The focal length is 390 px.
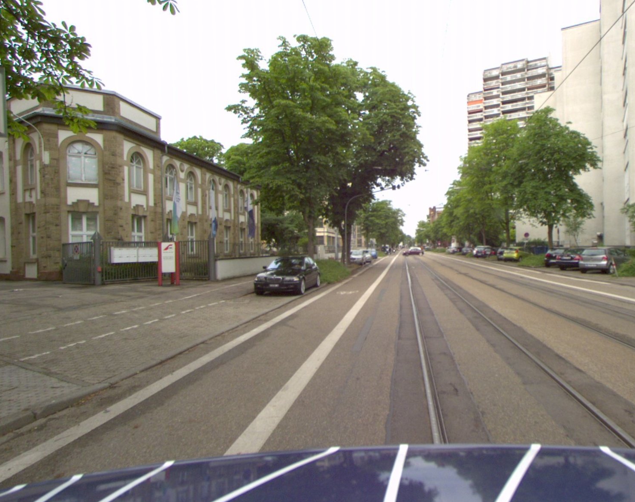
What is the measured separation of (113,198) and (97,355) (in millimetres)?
16730

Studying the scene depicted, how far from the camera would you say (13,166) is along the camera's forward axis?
2411 cm

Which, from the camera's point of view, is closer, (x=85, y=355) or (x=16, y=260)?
(x=85, y=355)

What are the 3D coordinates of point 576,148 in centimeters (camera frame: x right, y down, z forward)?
(1828, -726, 2410)

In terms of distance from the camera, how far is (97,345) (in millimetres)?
8356

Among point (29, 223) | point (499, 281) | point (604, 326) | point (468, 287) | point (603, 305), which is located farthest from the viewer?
point (29, 223)

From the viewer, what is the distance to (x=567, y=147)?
24605 millimetres

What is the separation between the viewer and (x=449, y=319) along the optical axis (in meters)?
8.37

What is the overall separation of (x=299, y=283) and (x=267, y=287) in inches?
42.9

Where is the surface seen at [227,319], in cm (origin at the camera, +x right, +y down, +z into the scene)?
(-210, 174, 1077)

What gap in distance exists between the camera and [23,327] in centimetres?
1037

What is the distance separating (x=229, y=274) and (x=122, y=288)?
174 inches

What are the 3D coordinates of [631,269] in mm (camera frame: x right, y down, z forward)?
(14568, 852, 15352)

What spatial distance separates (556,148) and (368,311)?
22.2 meters

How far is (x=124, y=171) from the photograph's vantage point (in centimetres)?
2338

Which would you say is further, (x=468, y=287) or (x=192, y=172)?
(x=192, y=172)

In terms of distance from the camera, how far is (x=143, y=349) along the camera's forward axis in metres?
7.94

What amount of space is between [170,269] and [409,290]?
970 centimetres

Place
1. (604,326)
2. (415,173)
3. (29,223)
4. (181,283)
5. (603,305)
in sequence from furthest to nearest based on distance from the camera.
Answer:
(415,173) > (29,223) > (181,283) > (603,305) > (604,326)

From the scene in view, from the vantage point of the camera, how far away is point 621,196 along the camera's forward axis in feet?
96.0

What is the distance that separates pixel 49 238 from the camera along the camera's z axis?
2178 cm

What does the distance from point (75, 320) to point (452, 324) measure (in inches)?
357

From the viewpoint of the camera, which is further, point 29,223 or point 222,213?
point 222,213
